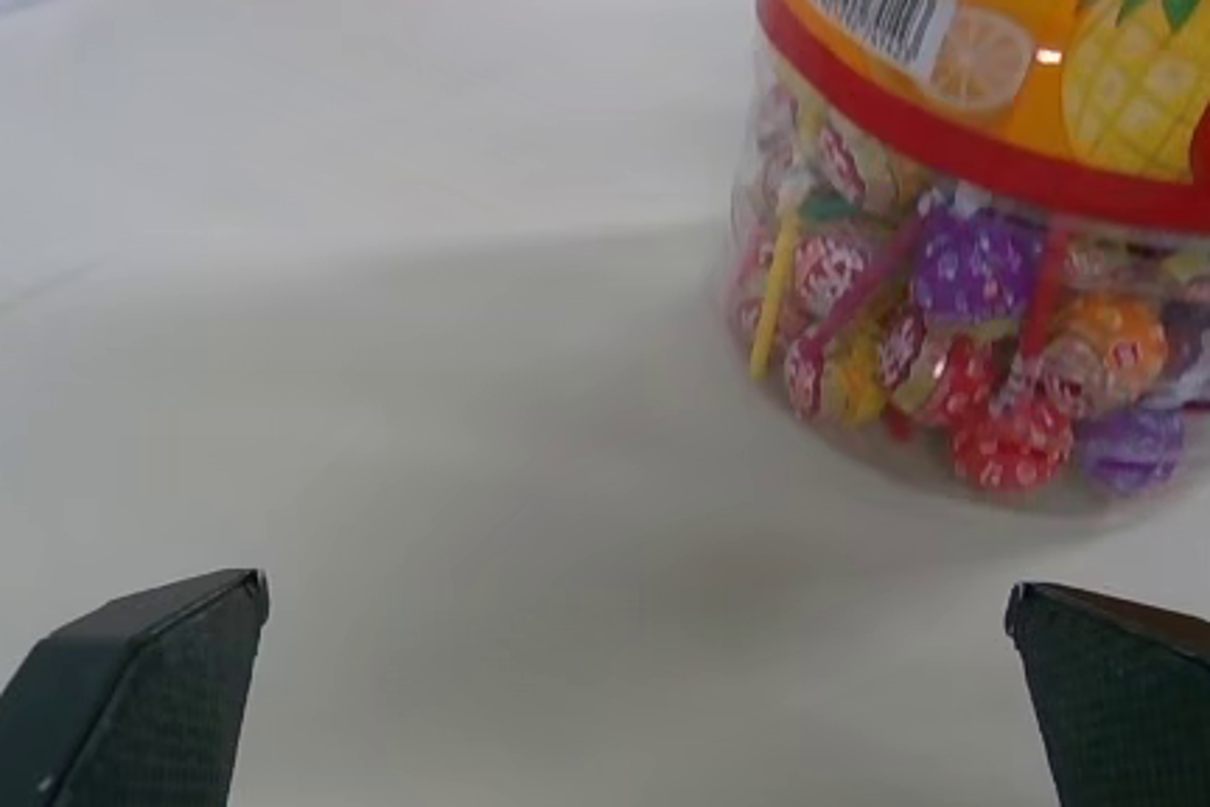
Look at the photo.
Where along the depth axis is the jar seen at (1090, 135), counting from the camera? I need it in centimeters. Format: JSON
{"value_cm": 16.5}
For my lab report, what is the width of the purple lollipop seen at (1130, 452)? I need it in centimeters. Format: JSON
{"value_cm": 2.0}
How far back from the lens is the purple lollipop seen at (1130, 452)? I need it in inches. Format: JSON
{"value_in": 8.0}
